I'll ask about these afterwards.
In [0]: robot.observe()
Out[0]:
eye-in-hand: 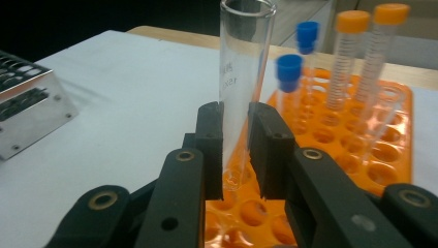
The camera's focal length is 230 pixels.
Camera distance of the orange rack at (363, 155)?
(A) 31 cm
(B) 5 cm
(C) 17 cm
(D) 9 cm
(C) 17 cm
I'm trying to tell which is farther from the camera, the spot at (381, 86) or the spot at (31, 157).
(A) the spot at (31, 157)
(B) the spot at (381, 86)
(A) the spot at (31, 157)
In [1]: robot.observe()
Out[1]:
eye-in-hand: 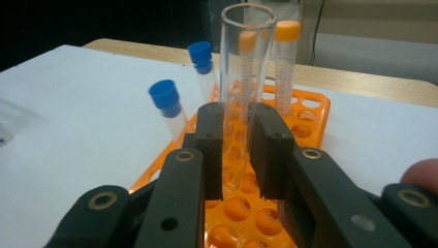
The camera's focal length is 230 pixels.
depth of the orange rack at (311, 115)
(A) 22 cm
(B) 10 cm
(A) 22 cm
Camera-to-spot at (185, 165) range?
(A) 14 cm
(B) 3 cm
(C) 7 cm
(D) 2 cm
(C) 7 cm
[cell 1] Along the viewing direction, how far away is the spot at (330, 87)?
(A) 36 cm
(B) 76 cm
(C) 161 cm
(A) 36 cm
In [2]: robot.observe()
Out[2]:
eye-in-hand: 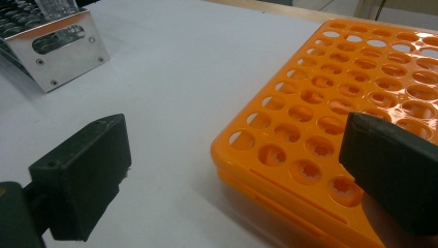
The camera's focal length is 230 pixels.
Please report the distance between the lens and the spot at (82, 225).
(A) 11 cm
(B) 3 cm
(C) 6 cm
(C) 6 cm
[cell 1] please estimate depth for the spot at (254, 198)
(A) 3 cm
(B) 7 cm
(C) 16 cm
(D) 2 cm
(C) 16 cm
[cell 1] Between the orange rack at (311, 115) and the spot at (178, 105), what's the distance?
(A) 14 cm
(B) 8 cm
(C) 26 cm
(A) 14 cm
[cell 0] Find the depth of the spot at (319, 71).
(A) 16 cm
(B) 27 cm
(B) 27 cm
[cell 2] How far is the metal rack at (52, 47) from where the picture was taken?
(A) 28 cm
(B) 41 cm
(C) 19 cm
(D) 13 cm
(A) 28 cm
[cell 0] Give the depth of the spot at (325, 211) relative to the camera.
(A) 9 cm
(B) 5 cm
(B) 5 cm
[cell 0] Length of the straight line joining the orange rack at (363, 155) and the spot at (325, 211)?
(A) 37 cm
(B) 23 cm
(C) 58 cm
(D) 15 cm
(D) 15 cm
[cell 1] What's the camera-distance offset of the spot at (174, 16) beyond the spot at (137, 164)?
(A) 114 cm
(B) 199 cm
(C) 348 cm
(A) 114 cm
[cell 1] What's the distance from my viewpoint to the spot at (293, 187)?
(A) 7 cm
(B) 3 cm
(A) 7 cm
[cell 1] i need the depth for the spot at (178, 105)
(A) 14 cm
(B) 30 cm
(A) 14 cm
